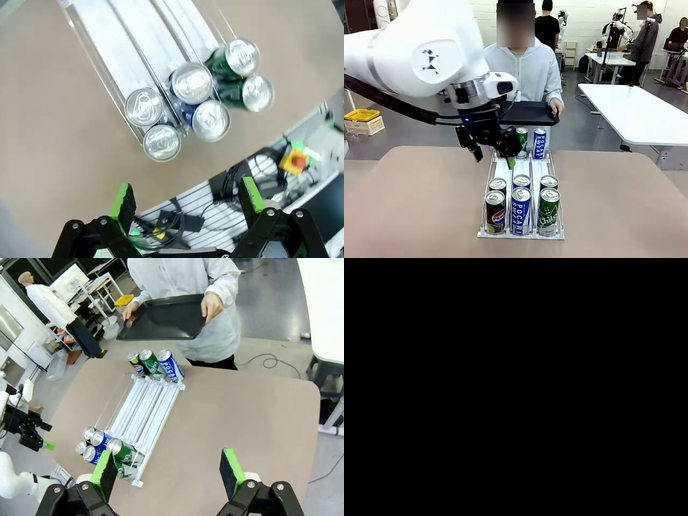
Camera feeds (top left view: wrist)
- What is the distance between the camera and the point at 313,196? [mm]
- 571 millimetres.
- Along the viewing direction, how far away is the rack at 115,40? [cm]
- 33.3 centimetres.
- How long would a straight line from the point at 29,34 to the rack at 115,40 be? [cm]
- 22.7 centimetres.
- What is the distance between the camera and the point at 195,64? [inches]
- 9.0 inches.
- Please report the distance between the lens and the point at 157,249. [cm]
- 58.3 centimetres.
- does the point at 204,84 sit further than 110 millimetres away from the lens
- Yes.
